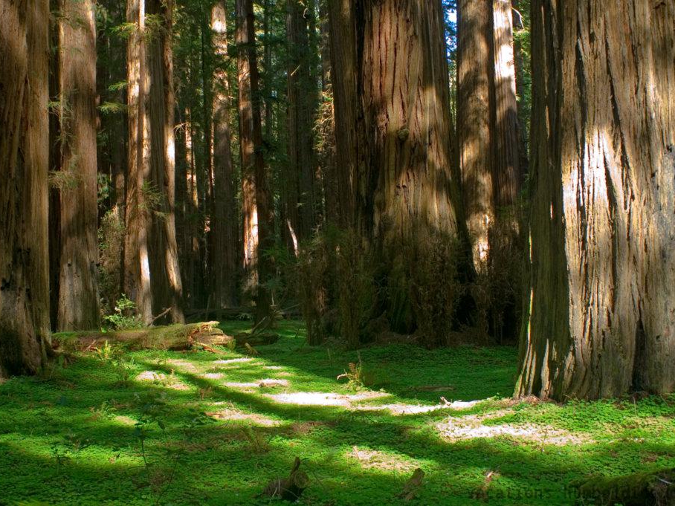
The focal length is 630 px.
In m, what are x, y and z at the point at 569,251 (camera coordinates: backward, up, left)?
(-4.14, 0.01, -1.50)

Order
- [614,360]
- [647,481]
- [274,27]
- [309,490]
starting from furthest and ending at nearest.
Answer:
[274,27] > [614,360] > [309,490] > [647,481]

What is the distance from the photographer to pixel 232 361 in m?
8.13

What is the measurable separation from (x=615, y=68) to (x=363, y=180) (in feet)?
17.0

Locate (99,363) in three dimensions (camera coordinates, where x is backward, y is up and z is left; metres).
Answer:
(-6.87, -1.21, 2.61)

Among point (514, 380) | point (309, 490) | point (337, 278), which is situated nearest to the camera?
point (309, 490)

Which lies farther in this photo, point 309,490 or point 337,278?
point 337,278

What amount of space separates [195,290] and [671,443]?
34.7 metres

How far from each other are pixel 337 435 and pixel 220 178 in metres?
18.3

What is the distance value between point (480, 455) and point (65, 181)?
855cm

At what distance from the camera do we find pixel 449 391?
5.51 meters

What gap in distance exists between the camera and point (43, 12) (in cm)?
649

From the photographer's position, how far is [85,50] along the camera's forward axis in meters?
11.0

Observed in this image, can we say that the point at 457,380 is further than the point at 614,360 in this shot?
Yes

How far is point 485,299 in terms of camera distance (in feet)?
25.9

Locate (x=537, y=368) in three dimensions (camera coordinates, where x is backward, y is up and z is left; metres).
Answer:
(-4.37, -0.79, -1.36)

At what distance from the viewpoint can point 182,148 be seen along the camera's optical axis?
29167mm

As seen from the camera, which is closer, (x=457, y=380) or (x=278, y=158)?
(x=457, y=380)

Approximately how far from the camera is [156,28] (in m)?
14.4

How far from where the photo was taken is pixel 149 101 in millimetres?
14022

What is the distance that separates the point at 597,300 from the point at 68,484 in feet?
10.4

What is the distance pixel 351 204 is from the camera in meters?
9.26

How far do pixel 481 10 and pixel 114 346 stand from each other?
11.0 m
